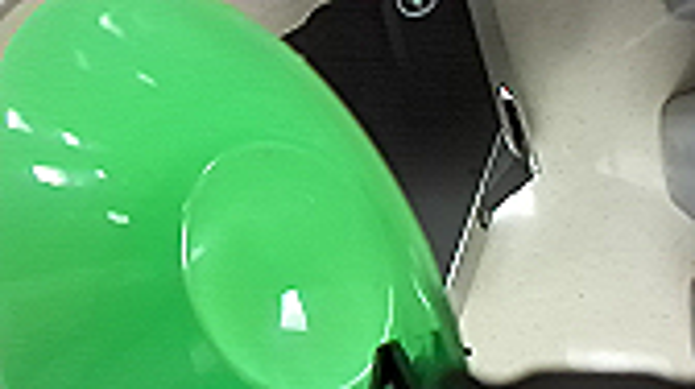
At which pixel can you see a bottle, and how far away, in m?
No bottle in this image

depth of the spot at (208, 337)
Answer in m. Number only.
0.185

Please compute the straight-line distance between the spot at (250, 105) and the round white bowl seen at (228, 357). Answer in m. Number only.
Not in this picture

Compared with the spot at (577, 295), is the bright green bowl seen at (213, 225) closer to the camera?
Yes

